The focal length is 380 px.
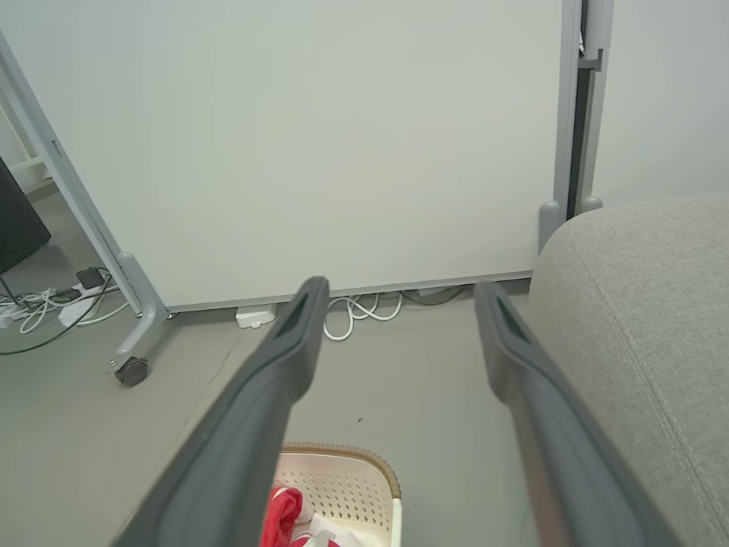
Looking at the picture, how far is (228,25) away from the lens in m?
0.617

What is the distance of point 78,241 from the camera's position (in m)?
1.785

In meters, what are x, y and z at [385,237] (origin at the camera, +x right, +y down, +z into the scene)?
(0.044, -0.078, 0.795)

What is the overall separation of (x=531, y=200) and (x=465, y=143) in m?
0.179

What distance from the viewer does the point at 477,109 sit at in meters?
0.628

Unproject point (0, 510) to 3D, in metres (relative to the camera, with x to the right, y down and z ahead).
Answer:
(-0.643, 0.418, 0.673)

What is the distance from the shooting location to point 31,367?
1.031 m

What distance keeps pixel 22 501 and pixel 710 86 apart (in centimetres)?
139.5

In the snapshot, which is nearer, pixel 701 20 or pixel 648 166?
pixel 701 20

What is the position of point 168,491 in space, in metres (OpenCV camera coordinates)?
(-0.030, 0.034, 0.059)

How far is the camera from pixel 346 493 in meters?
0.485

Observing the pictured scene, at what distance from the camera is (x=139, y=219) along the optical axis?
85.4 centimetres

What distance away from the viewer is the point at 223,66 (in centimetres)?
65.3

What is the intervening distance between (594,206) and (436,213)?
31.3cm

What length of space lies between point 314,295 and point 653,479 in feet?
0.809

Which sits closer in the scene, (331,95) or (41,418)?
(331,95)

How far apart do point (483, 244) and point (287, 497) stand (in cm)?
57.5

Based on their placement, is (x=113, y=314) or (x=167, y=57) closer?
(x=167, y=57)

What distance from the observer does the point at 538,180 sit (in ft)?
2.230

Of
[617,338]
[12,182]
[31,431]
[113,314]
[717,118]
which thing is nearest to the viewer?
[617,338]

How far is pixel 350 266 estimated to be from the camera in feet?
2.780

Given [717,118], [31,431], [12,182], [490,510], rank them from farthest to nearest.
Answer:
[12,182] → [31,431] → [717,118] → [490,510]

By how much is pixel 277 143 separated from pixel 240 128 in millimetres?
71
